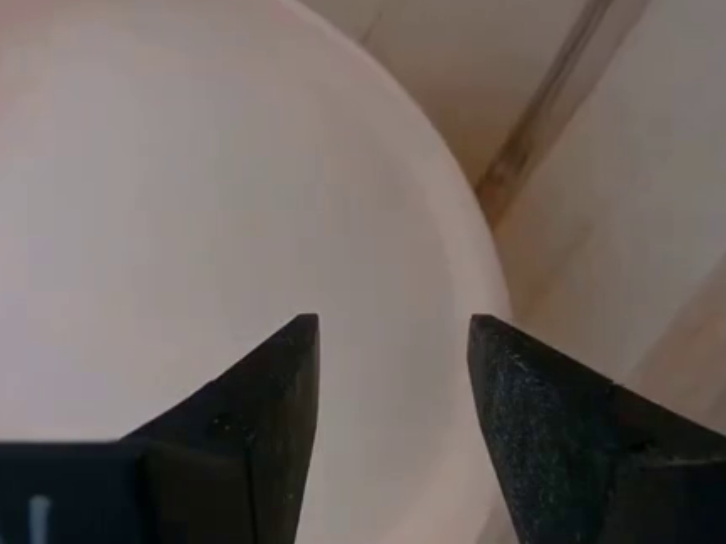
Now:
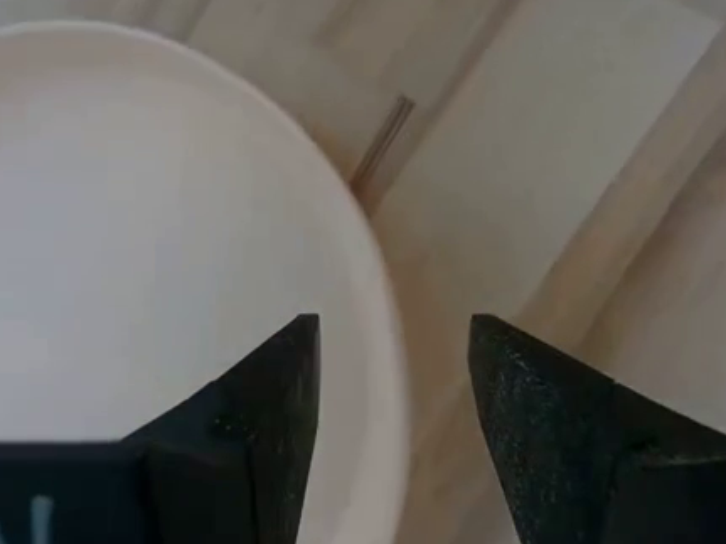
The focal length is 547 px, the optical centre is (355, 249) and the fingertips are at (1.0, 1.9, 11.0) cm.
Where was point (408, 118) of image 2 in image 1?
[609, 13]
